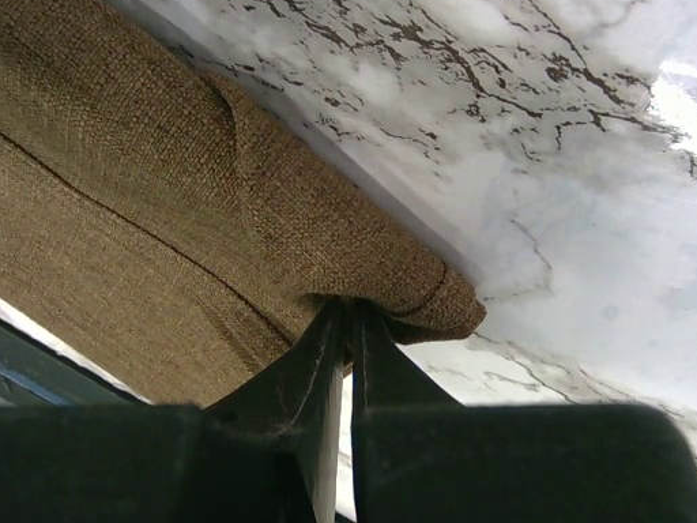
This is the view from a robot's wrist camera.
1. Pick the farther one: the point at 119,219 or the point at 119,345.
The point at 119,345
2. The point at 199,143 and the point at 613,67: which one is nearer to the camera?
The point at 613,67
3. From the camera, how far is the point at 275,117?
4.7 inches
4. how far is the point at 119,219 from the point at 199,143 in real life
2.2 inches
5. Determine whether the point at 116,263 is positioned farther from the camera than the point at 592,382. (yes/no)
Yes
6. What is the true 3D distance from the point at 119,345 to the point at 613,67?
7.9 inches
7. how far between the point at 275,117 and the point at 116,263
3.5 inches
